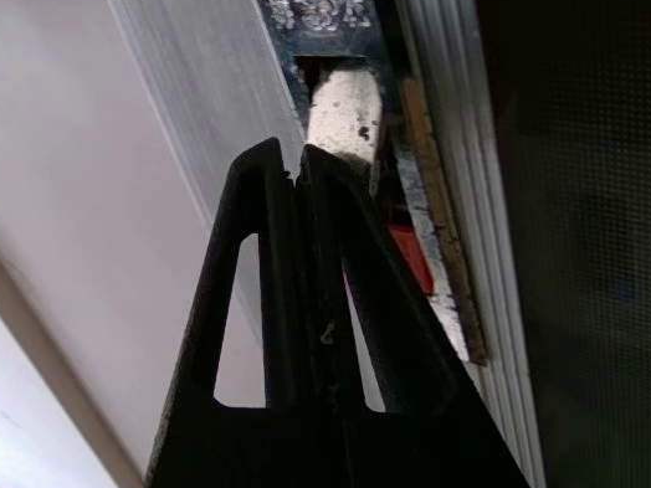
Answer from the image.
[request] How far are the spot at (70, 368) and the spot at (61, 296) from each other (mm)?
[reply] approx. 192 millimetres
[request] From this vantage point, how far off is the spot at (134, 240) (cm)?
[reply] approx. 67.8 centimetres
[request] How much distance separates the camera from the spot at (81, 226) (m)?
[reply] approx. 0.713 metres
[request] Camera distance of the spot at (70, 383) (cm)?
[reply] approx. 103.3 centimetres
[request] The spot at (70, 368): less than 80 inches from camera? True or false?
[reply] true
